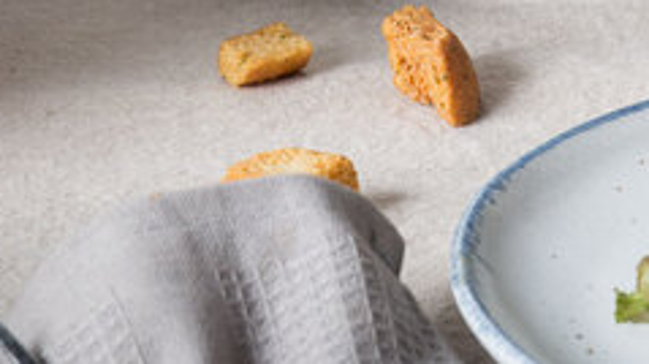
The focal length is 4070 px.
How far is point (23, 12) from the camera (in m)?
0.853
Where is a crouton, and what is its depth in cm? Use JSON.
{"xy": [297, 167], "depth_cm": 75.7}
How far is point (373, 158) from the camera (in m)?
0.786
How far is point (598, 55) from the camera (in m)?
0.828
